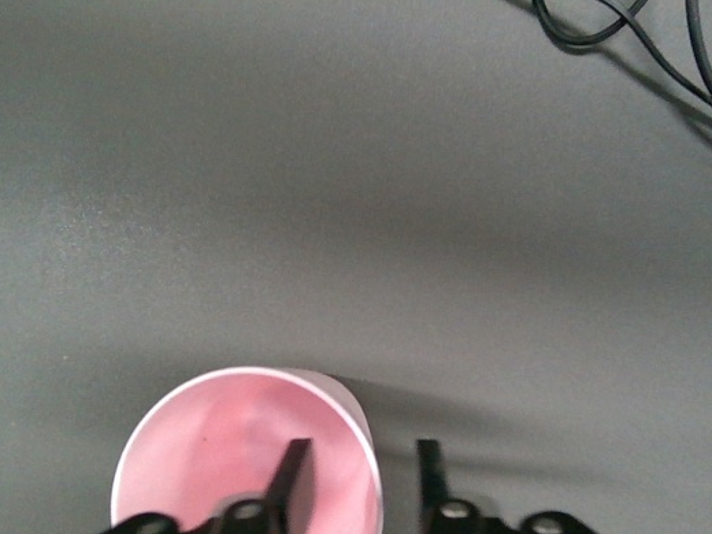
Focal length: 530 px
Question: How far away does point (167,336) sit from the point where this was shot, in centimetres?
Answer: The camera is 23.8 cm from point (167,336).

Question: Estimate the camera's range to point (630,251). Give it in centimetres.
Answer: That's 22.7 cm.

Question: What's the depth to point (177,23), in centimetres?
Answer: 25.3 cm, roughly.

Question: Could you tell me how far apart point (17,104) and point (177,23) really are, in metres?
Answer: Around 0.082 m.

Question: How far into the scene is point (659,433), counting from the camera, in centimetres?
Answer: Point (659,433) sits about 21.8 cm away.

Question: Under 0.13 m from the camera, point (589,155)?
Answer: No.

